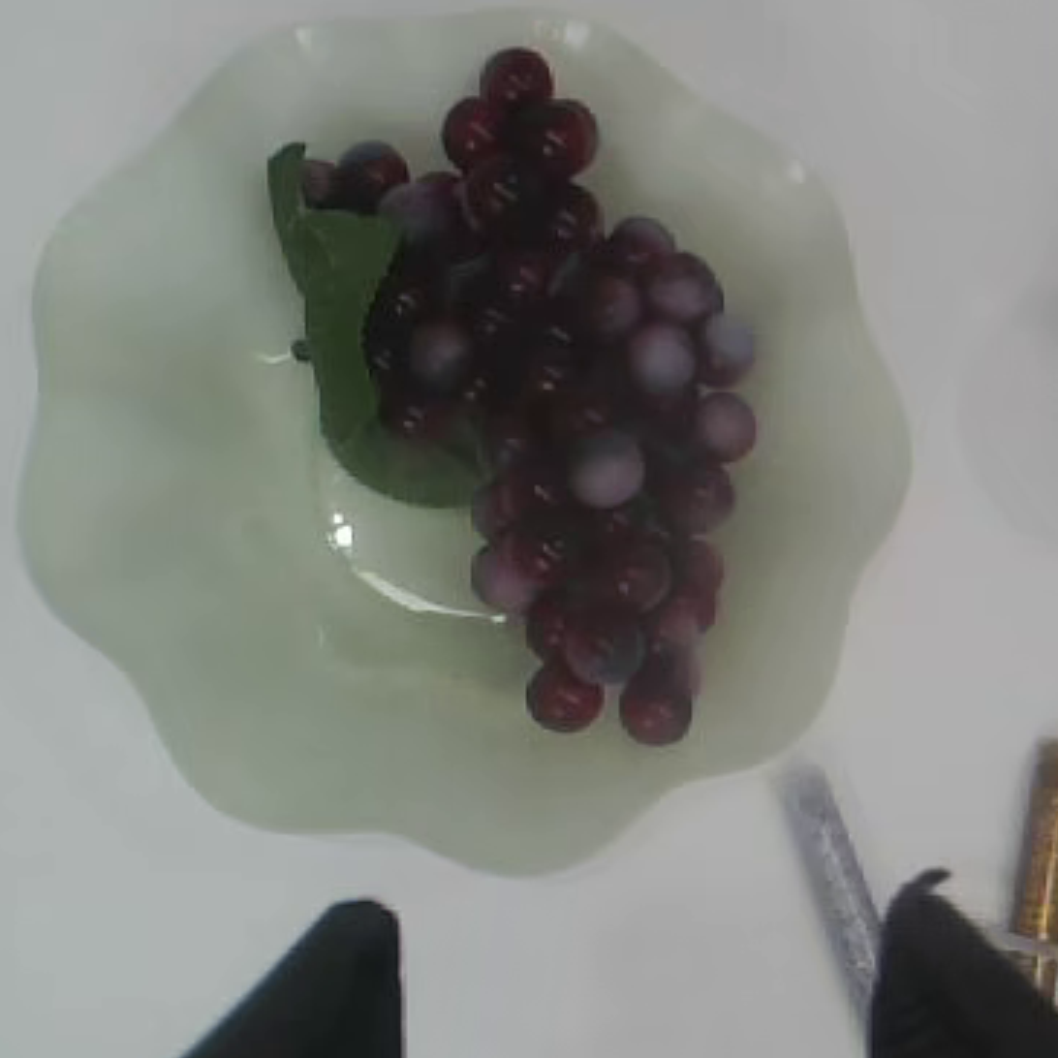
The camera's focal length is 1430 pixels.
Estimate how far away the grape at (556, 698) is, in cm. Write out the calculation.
Real size ~ 1.8 cm
Opposite edges: (529, 682), (594, 720)
Size in pixels = sqrt((594 - 529)**2 + (720 - 682)**2) = 75 px
Distance = focal length * real size / size in pixels = 1430 * 1.8 / 75 = 34.3 cm
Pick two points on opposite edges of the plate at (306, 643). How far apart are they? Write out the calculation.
Real size ~ 21.3 cm
Opposite edges: (39, 409), (908, 470)
Size in pixels = sqrt((908 - 39)**2 + (470 - 409)**2) = 871 px
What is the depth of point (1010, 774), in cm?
41.7
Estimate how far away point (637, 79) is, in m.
0.362
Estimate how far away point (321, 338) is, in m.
0.351
